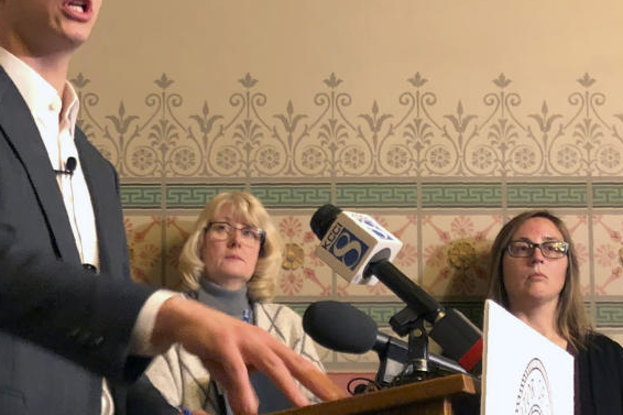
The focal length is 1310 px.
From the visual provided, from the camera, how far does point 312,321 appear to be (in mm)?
1519

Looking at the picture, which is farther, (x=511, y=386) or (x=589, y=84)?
(x=589, y=84)

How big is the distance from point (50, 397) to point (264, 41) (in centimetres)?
290

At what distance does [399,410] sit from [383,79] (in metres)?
3.28

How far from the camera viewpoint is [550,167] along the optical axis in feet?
14.3

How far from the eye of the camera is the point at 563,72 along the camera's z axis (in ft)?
14.5

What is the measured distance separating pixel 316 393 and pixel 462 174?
3.15 m

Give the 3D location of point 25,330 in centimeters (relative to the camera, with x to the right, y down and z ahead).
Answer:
(-30, 13, 136)

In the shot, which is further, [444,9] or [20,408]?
[444,9]

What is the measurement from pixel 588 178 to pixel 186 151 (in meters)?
1.33

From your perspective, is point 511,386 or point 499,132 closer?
point 511,386

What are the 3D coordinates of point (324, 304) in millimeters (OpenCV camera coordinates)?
(15, 112, 1515)

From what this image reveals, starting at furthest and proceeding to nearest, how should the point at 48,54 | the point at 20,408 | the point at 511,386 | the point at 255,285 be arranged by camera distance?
1. the point at 255,285
2. the point at 48,54
3. the point at 20,408
4. the point at 511,386

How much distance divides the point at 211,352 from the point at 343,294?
300 centimetres

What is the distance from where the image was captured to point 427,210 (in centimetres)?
430

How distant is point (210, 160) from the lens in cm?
428

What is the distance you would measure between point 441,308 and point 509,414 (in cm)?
41

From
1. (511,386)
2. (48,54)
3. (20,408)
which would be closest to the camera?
(511,386)

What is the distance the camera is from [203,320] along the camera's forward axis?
1269 mm

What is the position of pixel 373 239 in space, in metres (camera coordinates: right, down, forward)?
(0.08, 0.04, 1.62)

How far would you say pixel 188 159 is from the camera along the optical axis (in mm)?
4275

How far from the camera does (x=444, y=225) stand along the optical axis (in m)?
4.30

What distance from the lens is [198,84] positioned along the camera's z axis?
4.32 meters
